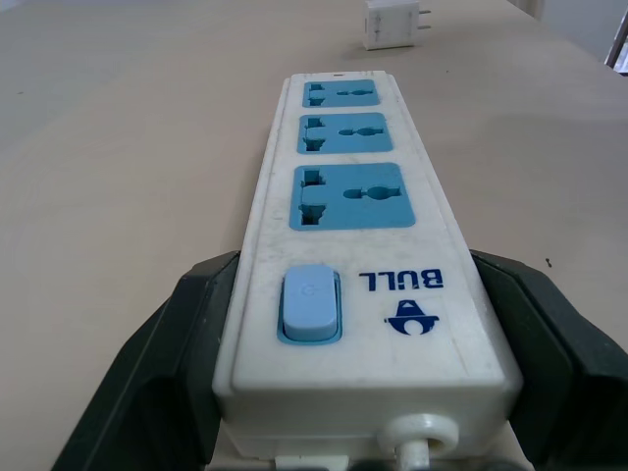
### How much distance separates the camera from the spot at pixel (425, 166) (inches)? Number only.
4.9

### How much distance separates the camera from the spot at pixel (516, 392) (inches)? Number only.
2.7

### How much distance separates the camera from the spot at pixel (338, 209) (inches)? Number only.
4.3

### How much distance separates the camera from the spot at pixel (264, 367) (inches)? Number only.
2.8

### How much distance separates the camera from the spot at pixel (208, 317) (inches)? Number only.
2.9

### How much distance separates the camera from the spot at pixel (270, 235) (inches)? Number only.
4.0

